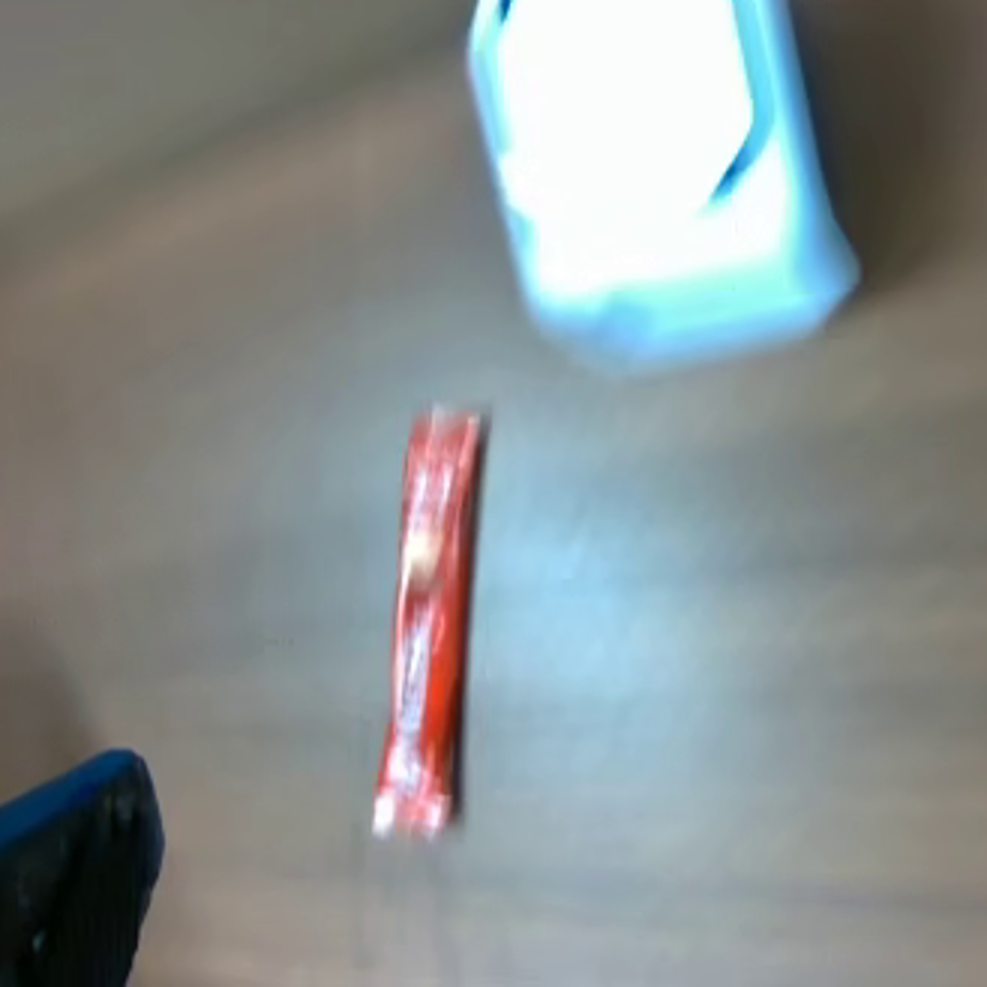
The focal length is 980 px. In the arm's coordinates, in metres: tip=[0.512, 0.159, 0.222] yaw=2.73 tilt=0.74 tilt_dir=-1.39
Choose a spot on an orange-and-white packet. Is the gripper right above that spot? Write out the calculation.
Orange-and-white packet: at (445, 433)
Spot straight below the gripper: (967, 670)
Gap right in the picture ≈ -0.198 m
Gap up in the picture ≈ 0.087 m
Picture right, in the arm's axes = (cos(yaw), sin(yaw)) = (cos(2.73), sin(2.73)) = (-0.916, 0.400)
Picture up, in the arm's axes = (-sin(yaw), cos(yaw)) = (-0.400, -0.916)
Move = gap right × picture right + gap up × picture up = -0.198 × (-0.916, 0.400) + 0.087 × (-0.400, -0.916) = (0.147, -0.159) m
Target = tip + move = (0.512, 0.159) + (0.147, -0.159) = (0.659, 0.000) m
Length of the move = √(0.147² + (-0.159)²) = 0.217 m
Lined up (within 0.02 m)? 0.217 ≥ 0.02, so no
